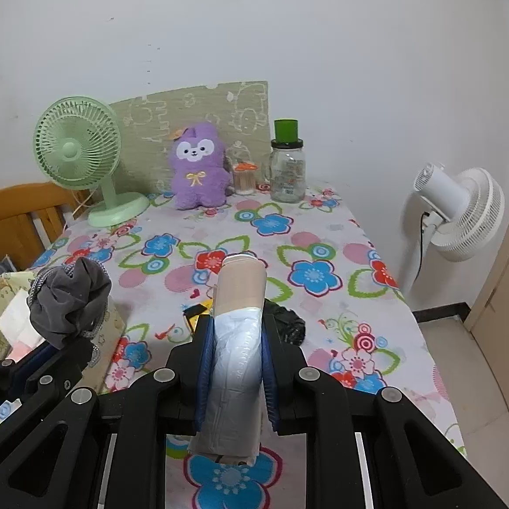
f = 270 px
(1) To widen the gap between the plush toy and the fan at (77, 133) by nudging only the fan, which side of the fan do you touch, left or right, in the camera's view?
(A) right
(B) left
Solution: (A)
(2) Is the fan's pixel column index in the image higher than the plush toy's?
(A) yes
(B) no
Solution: (B)
